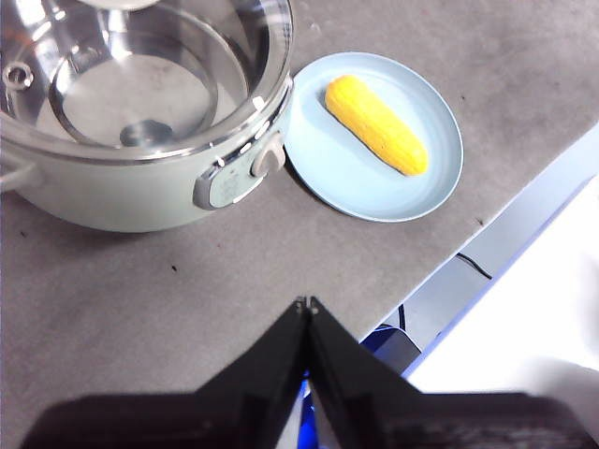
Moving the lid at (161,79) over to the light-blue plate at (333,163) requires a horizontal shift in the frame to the right.
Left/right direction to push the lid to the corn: right.
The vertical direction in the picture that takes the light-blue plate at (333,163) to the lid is up.
